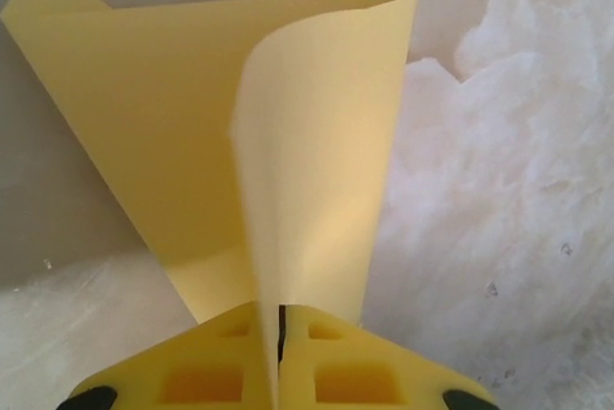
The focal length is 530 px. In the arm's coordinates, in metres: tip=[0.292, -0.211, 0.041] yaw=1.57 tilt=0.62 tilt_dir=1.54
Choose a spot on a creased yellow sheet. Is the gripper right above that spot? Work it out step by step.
Creased yellow sheet: at (148, 83)
Spot straight below the gripper: (208, 255)
Offset right in the image ~ -0.009 m
Offset up in the image ~ 0.042 m
Image right, in the arm's axes = (cos(yaw), sin(yaw)) = (cos(1.57), sin(1.57)) = (0.001, 1.000)
Image up, in the arm's axes = (-sin(yaw), cos(yaw)) = (-1.000, 0.001)
Move = offset right * image right + offset up * image up = -0.009 * (0.001, 1.000) + 0.042 * (-1.000, 0.001) = (-0.042, -0.009) m
New position = tip + move = (0.292, -0.211) + (-0.042, -0.009) = (0.250, -0.220) m
Length of the move = sqrt((-0.042)**2 + (-0.009)**2) = 0.043 m
Lined up (within 0.02 m)? 0.043 >= 0.02, so no
